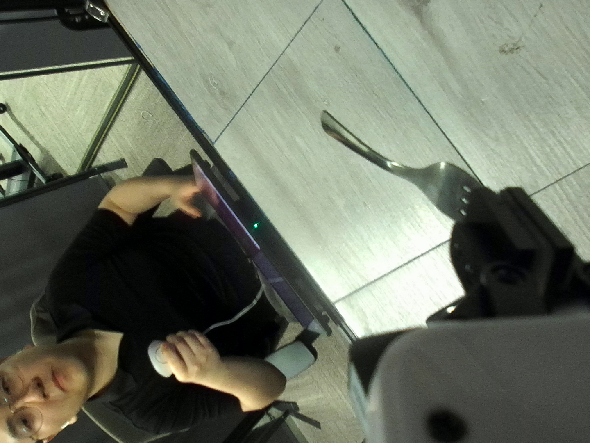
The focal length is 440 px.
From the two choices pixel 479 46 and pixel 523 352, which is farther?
pixel 479 46

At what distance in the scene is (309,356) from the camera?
1.16m

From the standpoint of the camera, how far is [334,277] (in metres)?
0.66

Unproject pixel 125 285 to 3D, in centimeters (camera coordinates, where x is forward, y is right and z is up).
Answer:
(81.7, -30.4, -11.5)

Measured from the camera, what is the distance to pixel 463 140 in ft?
1.52

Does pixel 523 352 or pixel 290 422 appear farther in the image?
pixel 290 422

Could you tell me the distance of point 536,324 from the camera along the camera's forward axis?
8.1 cm

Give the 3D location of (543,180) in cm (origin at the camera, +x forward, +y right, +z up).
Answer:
(43.2, 25.0, 4.1)

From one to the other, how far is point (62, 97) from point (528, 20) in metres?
2.00

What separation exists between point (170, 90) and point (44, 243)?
67.7 cm

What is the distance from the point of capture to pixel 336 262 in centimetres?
64.7

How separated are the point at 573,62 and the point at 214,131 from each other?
481 mm

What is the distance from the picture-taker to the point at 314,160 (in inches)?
23.43

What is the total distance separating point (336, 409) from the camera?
7.899 feet

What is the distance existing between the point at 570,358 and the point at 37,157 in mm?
2598

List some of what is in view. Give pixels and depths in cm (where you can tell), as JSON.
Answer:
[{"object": "fork", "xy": [442, 186]}, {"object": "screen", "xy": [232, 220], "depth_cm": 75.1}, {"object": "seated person", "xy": [153, 271], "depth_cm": 84.4}]

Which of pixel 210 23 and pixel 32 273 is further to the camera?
pixel 32 273

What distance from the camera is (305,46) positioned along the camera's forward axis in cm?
53.2
